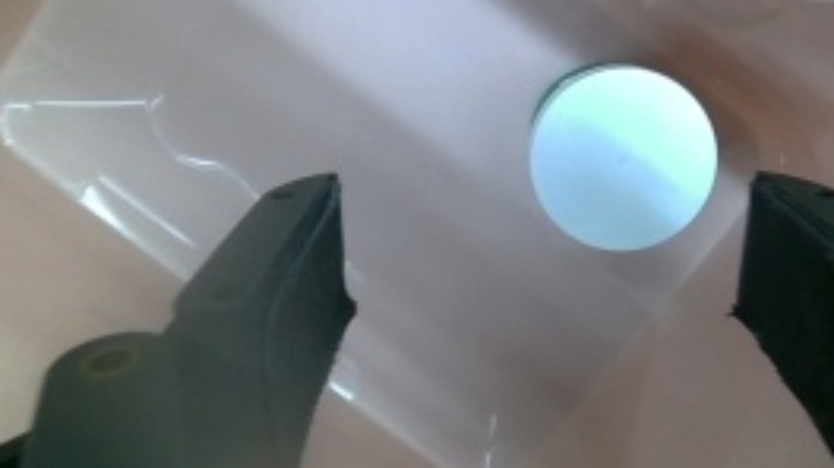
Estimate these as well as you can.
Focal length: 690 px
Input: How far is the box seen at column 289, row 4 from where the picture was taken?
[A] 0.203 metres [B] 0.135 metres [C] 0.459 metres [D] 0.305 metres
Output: [A]
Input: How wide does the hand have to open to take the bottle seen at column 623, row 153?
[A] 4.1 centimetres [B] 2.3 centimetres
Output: [A]
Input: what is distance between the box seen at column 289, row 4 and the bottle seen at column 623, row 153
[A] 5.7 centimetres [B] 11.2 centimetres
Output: [B]
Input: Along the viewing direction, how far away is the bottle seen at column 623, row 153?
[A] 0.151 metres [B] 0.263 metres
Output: [A]
